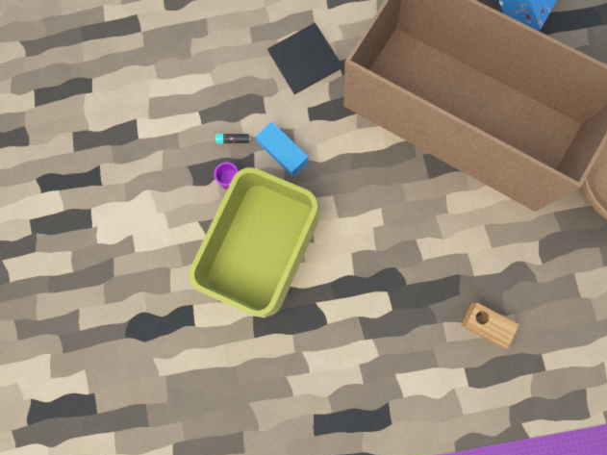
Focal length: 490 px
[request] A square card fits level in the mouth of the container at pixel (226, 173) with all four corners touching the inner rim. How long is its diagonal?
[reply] Approximately 3 cm.
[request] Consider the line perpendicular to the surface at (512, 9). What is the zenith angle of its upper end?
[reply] Approximately 90 degrees.
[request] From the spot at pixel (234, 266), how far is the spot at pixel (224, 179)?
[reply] Approximately 14 cm.
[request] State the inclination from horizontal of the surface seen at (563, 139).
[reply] Approximately 0 degrees.
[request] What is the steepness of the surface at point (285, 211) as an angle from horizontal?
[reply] Approximately 0 degrees.
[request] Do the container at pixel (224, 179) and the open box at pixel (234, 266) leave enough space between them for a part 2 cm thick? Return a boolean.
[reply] False
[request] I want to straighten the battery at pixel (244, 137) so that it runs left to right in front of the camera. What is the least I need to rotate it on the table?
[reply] Approximately 1 degree.
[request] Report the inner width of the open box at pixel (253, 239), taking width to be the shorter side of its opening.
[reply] Approximately 11 cm.
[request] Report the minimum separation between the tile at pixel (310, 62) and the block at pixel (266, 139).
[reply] Approximately 6 cm.
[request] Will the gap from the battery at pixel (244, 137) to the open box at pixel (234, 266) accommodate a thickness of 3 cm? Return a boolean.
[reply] True
